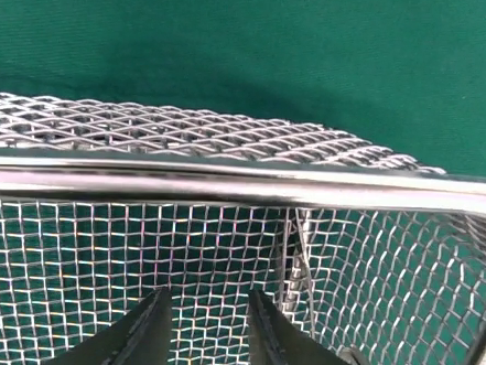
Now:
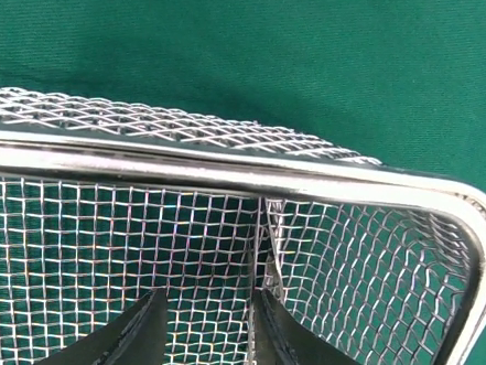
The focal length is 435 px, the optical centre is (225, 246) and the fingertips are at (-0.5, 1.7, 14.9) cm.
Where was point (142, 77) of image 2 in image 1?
[170, 79]
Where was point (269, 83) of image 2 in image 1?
[297, 78]
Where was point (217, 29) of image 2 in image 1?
[244, 26]
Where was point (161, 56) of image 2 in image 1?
[189, 57]
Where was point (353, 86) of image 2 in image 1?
[381, 77]
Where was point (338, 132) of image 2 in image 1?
[368, 125]
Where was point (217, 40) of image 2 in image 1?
[244, 37]
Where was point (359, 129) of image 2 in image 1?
[389, 121]
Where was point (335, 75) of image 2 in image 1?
[363, 67]
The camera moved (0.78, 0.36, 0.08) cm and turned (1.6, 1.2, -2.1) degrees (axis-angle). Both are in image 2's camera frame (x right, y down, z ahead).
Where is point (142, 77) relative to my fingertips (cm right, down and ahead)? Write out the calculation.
In image 1: (170, 79)
Lens distortion: small
Without the rotation = (170, 79) rotated by (-1.6, -1.2, 2.1) degrees = (167, 90)
Parallax in x = 167 - 142 = 25 px
Pixels from centre = 167 - 225 = -58 px
Depth = (focal length * move right - pixels from centre * move ahead) / parallax = (435 * 0.78 - (-58) * 0.08) / 25 = (339.3 - (-4.64)) / 25 = 343.94 / 25 = 13.8 cm
Right of the camera = (x - centre x) * depth / focal length = (142 - 225) * 13.8 / 435 = -2.6 cm
Down from the camera = (y - centre y) * depth / focal length = (77 - 246) * 13.8 / 435 = -5.4 cm
From the fingertips = (right, down, depth) - fingertips = (-2.6, -5.4, 13.8) - (-0.5, 1.7, 14.9) = (-2.1, -7.1, -1.1) cm
Would closing now pinch that exact spot? no
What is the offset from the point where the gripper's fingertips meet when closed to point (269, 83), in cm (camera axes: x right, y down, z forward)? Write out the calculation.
In image 1: (297, 78)
Lens distortion: small
Without the rotation = (297, 78) rotated by (-1.6, -1.2, 2.1) degrees = (293, 95)
Parallax in x = 293 - 269 = 24 px
Pixels from centre = 293 - 225 = 68 px
Depth = (focal length * move right - pixels from centre * move ahead) / parallax = (435 * 0.78 - 68 * 0.08) / 24 = (339.3 - 5.44) / 24 = 333.86 / 24 = 13.9 cm
Right of the camera = (x - centre x) * depth / focal length = (269 - 225) * 13.9 / 435 = 1.4 cm
Down from the camera = (y - centre y) * depth / focal length = (83 - 246) * 13.9 / 435 = -5.2 cm
From the fingertips = (right, down, depth) - fingertips = (1.4, -5.2, 13.9) - (-0.5, 1.7, 14.9) = (1.9, -6.9, -1.0) cm
Would closing now pinch that exact spot? no
